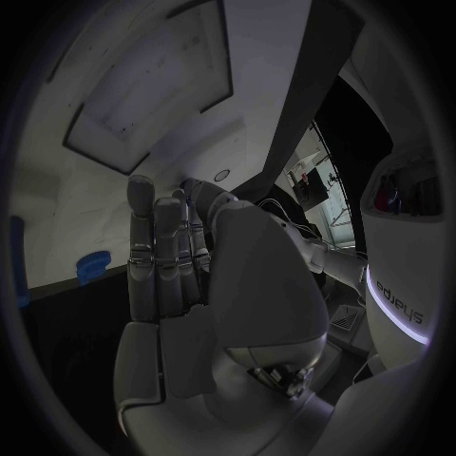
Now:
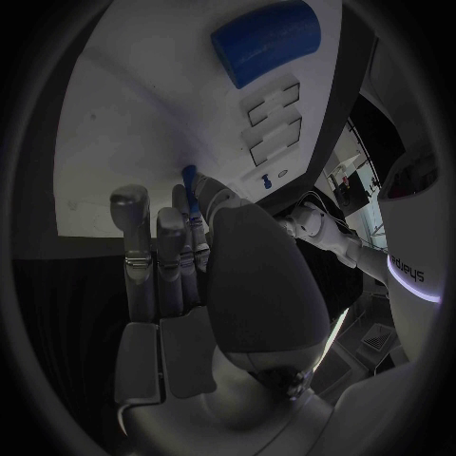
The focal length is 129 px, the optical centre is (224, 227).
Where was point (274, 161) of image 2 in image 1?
[194, 157]
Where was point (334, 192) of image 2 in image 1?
[293, 188]
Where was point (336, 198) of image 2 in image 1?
[295, 193]
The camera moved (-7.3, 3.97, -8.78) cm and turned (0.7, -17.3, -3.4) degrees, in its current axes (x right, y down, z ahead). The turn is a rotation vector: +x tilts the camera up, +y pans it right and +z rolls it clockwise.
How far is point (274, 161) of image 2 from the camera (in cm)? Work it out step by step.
Same point in image 1: (194, 157)
Lens distortion: too large to triangulate
Depth: about 19.3 cm
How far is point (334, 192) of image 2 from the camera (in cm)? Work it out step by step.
Same point in image 1: (293, 188)
Lens distortion: too large to triangulate
Depth: about 123.8 cm
